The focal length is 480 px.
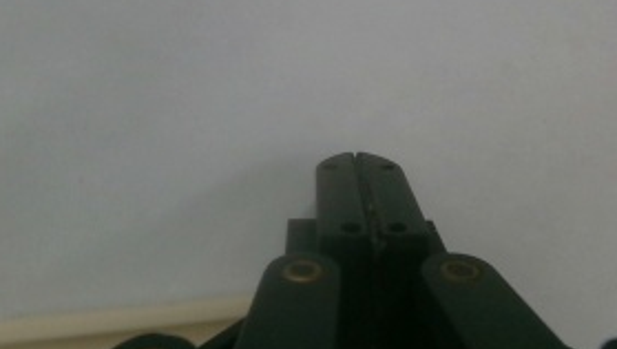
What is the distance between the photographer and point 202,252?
0.107 m

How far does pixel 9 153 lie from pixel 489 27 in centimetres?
13.0

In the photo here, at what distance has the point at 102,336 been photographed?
0.089 m

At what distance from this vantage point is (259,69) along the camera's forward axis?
4.82 inches

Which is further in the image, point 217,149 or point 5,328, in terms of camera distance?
point 217,149

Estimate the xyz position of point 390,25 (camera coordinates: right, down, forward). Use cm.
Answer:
(2.3, -4.2, 13.3)

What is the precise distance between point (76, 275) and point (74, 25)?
61mm

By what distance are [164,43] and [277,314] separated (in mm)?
85

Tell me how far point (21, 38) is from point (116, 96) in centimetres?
2.7

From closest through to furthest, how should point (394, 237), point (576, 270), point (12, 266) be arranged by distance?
point (394, 237)
point (12, 266)
point (576, 270)

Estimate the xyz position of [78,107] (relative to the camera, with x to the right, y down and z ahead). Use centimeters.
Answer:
(-5.4, -1.6, 11.1)

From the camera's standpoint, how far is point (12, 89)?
0.360 ft

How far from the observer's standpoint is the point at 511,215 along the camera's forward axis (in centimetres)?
12.3

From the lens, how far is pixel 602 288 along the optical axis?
0.121 m

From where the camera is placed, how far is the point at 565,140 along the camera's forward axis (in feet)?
0.434

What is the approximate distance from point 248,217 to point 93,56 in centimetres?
5.5

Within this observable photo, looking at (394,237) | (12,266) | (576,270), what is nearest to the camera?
(394,237)

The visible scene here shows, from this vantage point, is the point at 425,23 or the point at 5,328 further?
the point at 425,23

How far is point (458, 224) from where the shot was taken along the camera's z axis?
0.392ft

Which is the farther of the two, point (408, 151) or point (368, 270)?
point (408, 151)

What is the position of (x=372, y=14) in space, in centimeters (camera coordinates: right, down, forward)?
(1.8, -4.5, 13.4)

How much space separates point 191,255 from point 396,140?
0.058 metres

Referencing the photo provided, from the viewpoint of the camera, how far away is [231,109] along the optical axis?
118 mm
